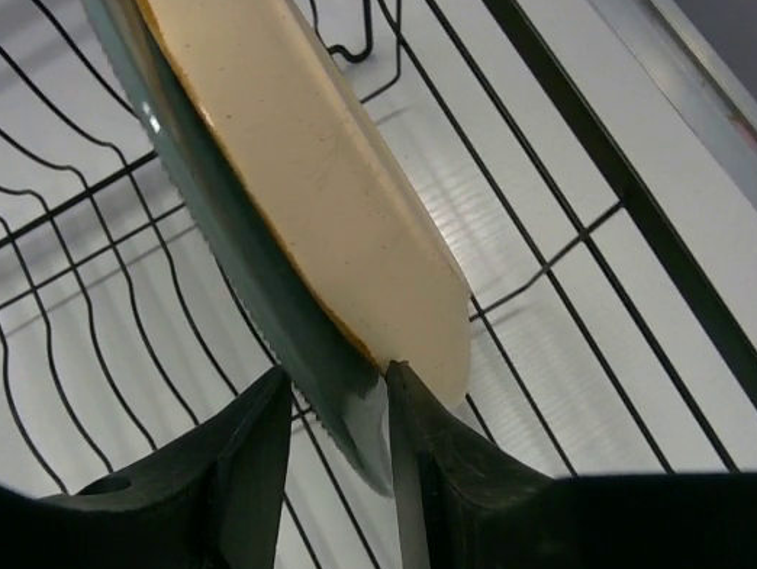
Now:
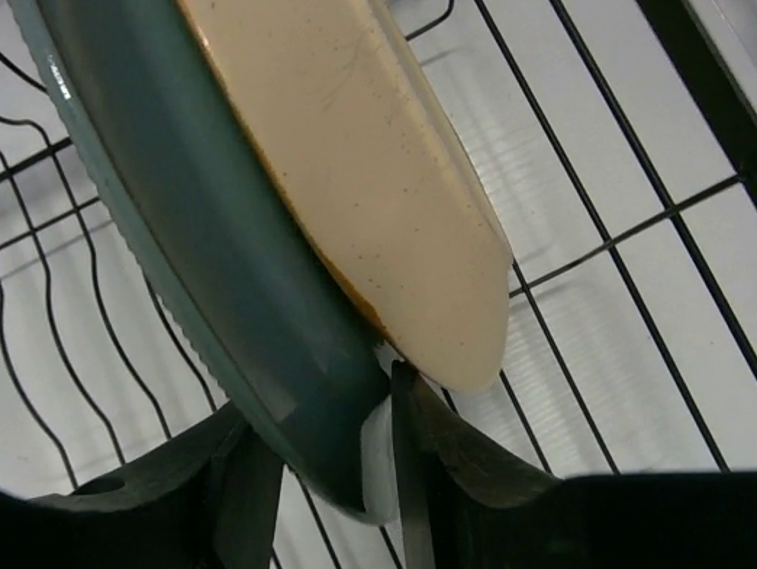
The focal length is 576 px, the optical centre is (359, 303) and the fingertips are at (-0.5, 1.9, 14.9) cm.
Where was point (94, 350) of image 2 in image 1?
[93, 395]
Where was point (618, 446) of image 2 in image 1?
[581, 453]
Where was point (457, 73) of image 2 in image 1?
[411, 129]
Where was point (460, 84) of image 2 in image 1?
[411, 138]
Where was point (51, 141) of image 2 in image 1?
[49, 207]
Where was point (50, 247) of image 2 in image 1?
[50, 304]
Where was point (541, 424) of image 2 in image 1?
[508, 438]
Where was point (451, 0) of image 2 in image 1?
[398, 67]
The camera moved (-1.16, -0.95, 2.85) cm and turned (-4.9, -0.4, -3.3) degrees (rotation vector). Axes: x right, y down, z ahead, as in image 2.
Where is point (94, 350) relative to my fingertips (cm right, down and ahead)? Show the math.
Match in image 1: (93, 395)
Lens distortion: small
With the camera's turn undone = (93, 395) rotated by (4.9, 0.4, 3.3) degrees = (97, 330)
Disparity in y = 330 − 350 = -20 px
Pixels from centre = 330 − 303 = 27 px
Depth = (focal length × move down − pixels from centre × move ahead) / disparity = (576 × (-0.95) − 27 × 2.85) / (-20) = (-547.2 − 76.95) / (-20) = -624.15 / (-20) = 31.2 cm
Right of the camera ≈ -14.5 cm
Down from the camera ≈ 2.6 cm
Offset = (right, down, depth) − fingertips = (-14.5, 2.6, 31.2) − (-0.5, 1.9, 14.9) = (-14.0, 0.7, 16.3) cm
Would closing now pinch that exact spot? no
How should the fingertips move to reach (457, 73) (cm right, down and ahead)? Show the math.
Match in image 1: (411, 129)
Lens distortion: small
With the camera's turn undone = (411, 129) rotated by (4.9, 0.4, 3.3) degrees = (428, 77)
Disparity in x = 428 − 457 = -29 px
Pixels from centre = 428 − 359 = 69 px
Depth = (focal length × move right − pixels from centre × move ahead) / disparity = (576 × (-1.16) − 69 × 2.85) / (-29) = (-668.16 − 196.65) / (-29) = -864.81 / (-29) = 29.8 cm
Right of the camera = (x − centre x) × depth / focal length = (457 − 359) × 29.8 / 576 = 5.1 cm
Down from the camera = (y − centre y) × depth / focal length = (73 − 303) × 29.8 / 576 = -11.9 cm
Offset = (right, down, depth) − fingertips = (5.1, -11.9, 29.8) − (-0.5, 1.9, 14.9) = (5.6, -13.8, 14.9) cm
Would closing now pinch that exact spot? no
